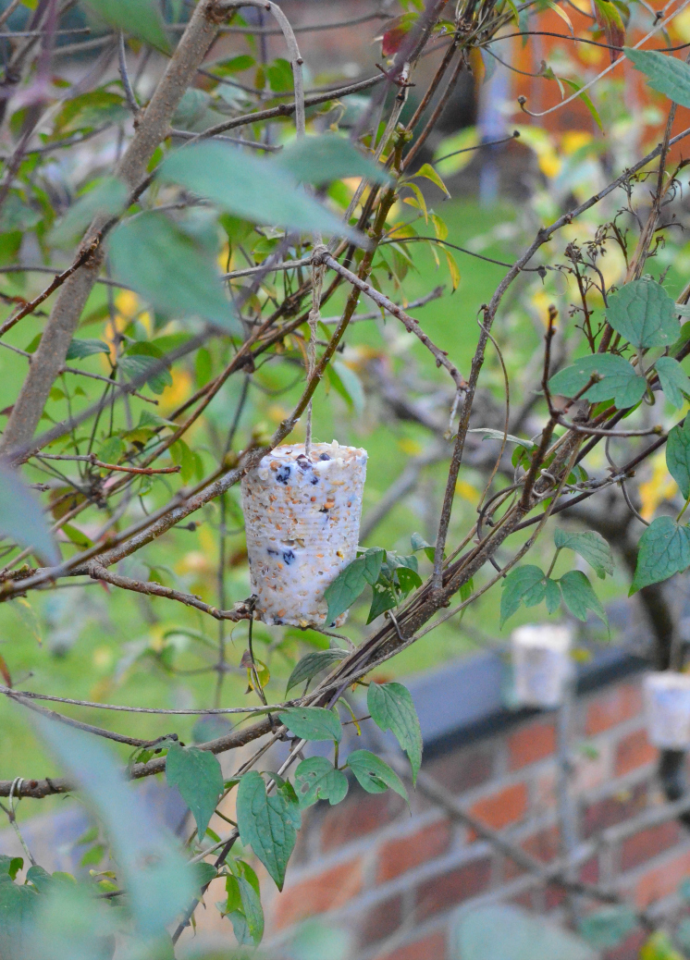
<question>Distance of the red brick at (318, 892) from the lens?
a. 7.3 feet
b. 4.1 feet
c. 1.3 feet
d. 2.3 feet</question>
<answer>a. 7.3 feet</answer>
